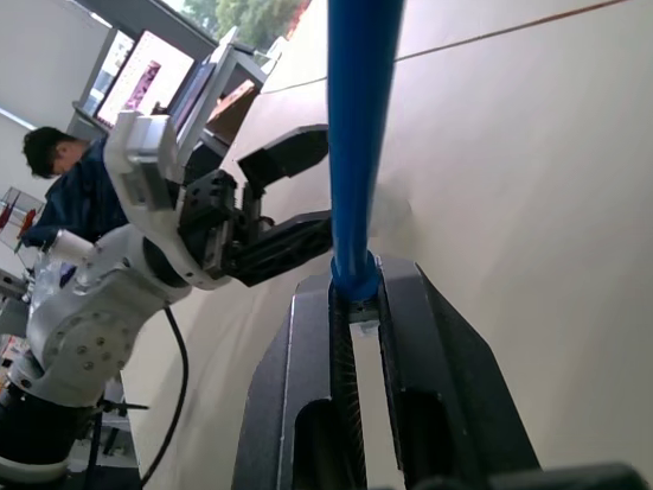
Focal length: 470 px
Q1. How far from the camera would you say pixel (601, 303) is?
A1. 16.1cm.

Q2. How far is pixel (523, 272) from me, looking through this camera?
A2. 19.0cm.

Q3. What's the distance between pixel (364, 170) and pixel (601, 303)?
A3. 13.7cm.

